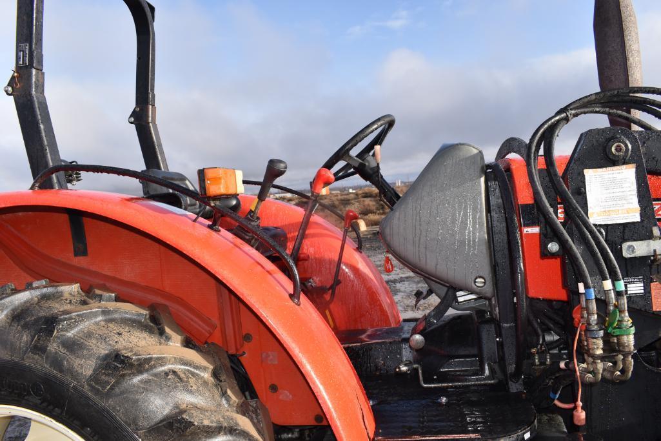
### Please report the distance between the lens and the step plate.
2.37 meters

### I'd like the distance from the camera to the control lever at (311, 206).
2.42 meters

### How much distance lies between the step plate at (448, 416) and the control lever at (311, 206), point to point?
0.94 meters

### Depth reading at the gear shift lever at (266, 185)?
2.30 meters

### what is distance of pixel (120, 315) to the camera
2.11 meters

